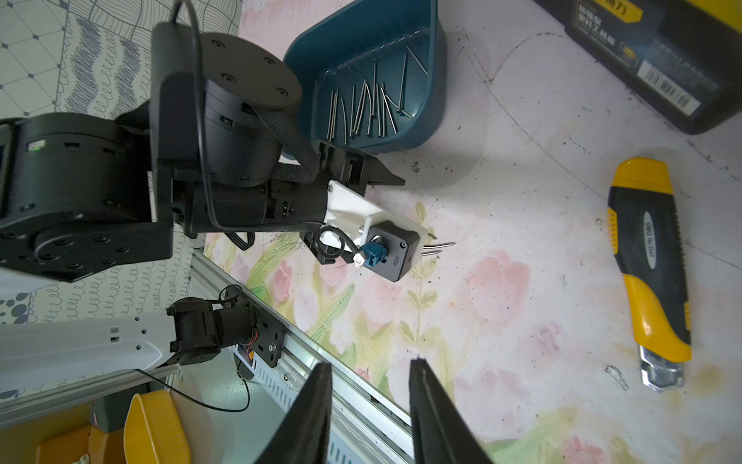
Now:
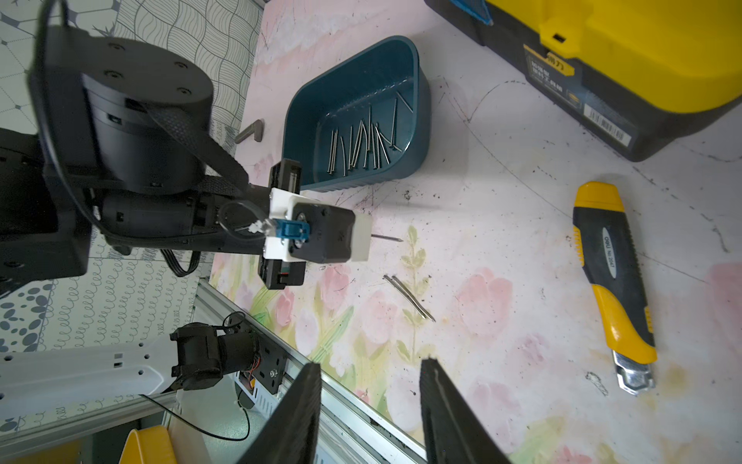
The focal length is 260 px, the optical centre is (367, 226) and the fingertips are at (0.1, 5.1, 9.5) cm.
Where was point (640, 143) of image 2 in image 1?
[708, 111]
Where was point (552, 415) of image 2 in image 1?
[564, 406]
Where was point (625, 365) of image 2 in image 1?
[653, 361]
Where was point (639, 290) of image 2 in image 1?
[680, 283]
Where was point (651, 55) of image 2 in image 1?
out of view
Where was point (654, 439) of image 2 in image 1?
[675, 436]
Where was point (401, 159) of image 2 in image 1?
[411, 128]
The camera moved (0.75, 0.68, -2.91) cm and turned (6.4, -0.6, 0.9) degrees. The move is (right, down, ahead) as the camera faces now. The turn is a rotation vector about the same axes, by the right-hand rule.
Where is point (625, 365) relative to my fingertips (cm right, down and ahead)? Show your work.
Match in image 1: (653, 361)
Lens distortion: small
With the camera's turn undone = (653, 361) rotated by (-6.4, 0.6, -0.9) degrees = (681, 397)
Shift in x = 681 − 625 = 56 px
Pixels from centre = 681 − 367 = 314 px
Depth = (focal length × move right − pixels from centre × move ahead) ÷ shift = (260 × 0.75 − 314 × (-2.91)) ÷ 56 = (195 − (-913.74)) ÷ 56 = 1108.74 ÷ 56 = 19.8 cm
Right of the camera ≈ 19.7 cm
Down from the camera ≈ 9.9 cm
Offset = (right, down, depth) − fingertips = (19.7, 9.9, 19.8) − (0.1, 5.1, 9.5) = (19.6, 4.8, 10.3) cm
Would closing now pinch that exact spot? no
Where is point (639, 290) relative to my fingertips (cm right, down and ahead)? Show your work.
Match in image 1: (680, 283)
Lens distortion: small
With the camera's turn undone = (680, 283) rotated by (-6.4, 0.6, -0.9) degrees = (698, 310)
Shift in x = 698 − 639 = 59 px
Pixels from centre = 698 − 367 = 331 px
Depth = (focal length × move right − pixels from centre × move ahead) ÷ shift = (260 × 0.75 − 331 × (-2.91)) ÷ 59 = (195 − (-963.21)) ÷ 59 = 1158.21 ÷ 59 = 19.6 cm
Right of the camera ≈ 20.5 cm
Down from the camera ≈ 4.5 cm
Offset = (right, down, depth) − fingertips = (20.5, 4.5, 19.6) − (0.1, 5.1, 9.5) = (20.4, -0.6, 10.1) cm
Would closing now pinch that exact spot? no
